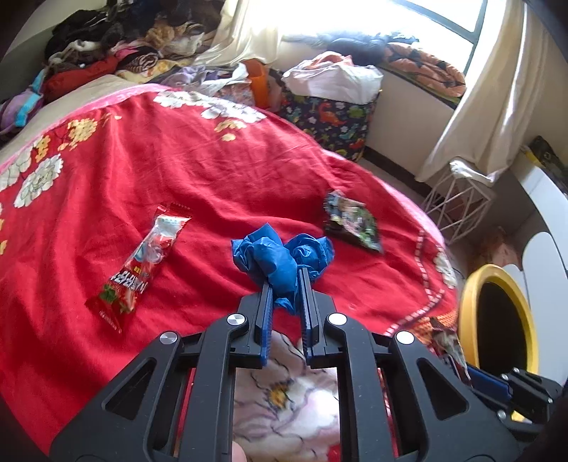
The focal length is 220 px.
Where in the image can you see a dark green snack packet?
[352, 220]

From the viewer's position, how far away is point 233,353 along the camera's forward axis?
6.5 cm

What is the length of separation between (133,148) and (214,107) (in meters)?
0.166

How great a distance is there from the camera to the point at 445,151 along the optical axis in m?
0.893

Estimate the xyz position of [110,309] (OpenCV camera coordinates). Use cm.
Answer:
(-9.9, 4.8, 8.9)

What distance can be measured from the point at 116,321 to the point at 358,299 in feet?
0.578

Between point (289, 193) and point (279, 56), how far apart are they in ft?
5.150

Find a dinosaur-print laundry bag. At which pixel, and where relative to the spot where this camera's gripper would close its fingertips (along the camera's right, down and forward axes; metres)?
[329, 113], offset (0.218, -0.564, 0.789)

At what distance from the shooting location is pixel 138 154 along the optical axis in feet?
0.717

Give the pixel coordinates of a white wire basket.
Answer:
[457,202]

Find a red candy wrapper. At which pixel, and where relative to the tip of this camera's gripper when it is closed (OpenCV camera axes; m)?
[141, 266], offset (-0.090, -0.009, -0.015)

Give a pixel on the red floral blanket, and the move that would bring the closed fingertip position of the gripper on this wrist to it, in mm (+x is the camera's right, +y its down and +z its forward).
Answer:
(177, 171), offset (-110, -91, 73)

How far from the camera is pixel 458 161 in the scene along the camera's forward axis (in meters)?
0.835

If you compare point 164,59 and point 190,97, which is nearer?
point 190,97

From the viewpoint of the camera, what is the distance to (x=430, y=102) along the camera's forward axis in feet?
3.002

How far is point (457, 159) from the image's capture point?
85.9 cm

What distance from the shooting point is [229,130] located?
0.264m

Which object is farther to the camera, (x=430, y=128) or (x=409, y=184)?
(x=409, y=184)

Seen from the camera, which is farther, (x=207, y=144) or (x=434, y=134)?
(x=434, y=134)

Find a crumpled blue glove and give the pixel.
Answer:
[280,257]

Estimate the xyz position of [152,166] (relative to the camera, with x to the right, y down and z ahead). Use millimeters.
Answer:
(-144, -65, 203)

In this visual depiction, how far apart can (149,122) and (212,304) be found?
30.3 centimetres

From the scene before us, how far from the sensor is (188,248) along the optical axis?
0.154 meters
